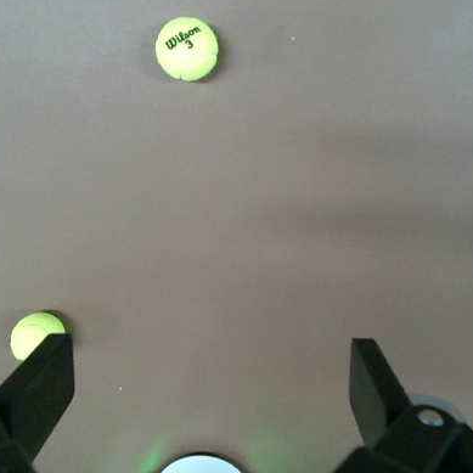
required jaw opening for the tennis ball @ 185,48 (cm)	6.8
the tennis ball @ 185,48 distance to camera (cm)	50.7
